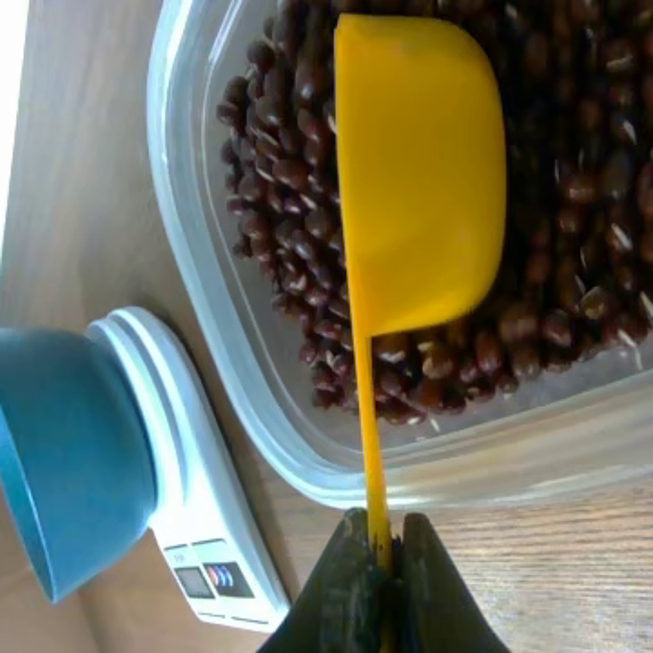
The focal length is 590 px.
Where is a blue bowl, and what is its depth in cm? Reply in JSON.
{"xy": [64, 428], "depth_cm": 30.1}
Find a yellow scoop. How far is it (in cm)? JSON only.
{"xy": [419, 106], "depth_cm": 9.6}
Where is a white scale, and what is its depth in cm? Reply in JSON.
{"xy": [202, 525], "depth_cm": 35.3}
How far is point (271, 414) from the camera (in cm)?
14.3
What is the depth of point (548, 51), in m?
0.105
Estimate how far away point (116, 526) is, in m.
0.327
